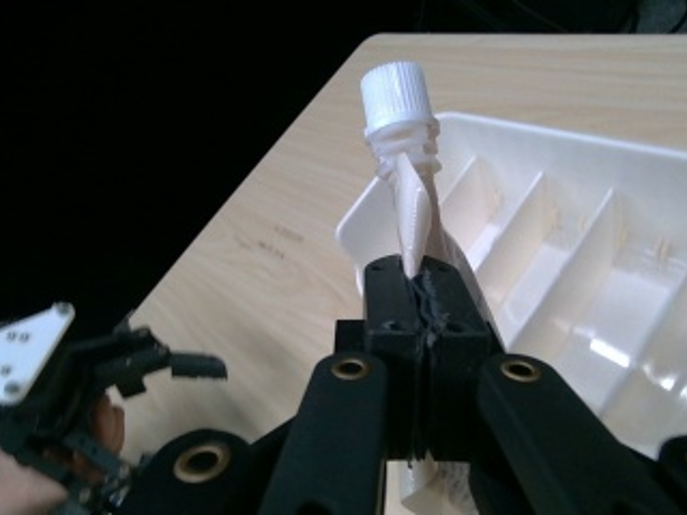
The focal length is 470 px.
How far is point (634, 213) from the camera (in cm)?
28.8
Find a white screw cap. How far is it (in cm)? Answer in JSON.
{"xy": [393, 86], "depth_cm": 10.0}
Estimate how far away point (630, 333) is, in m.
0.28
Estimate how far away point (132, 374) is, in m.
0.33
